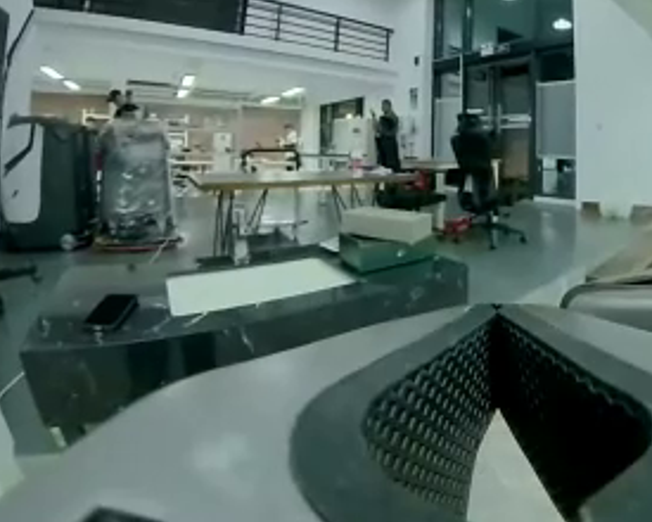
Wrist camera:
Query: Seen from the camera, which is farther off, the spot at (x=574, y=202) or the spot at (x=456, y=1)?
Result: the spot at (x=456, y=1)
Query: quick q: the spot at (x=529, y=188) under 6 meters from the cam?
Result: yes
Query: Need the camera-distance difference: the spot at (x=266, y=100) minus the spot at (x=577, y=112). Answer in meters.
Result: around 2.56 meters
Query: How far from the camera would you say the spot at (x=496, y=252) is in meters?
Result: around 2.88 meters
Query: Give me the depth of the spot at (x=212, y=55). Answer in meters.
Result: around 5.45 meters
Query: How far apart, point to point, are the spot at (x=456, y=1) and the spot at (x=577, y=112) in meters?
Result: around 3.51 meters
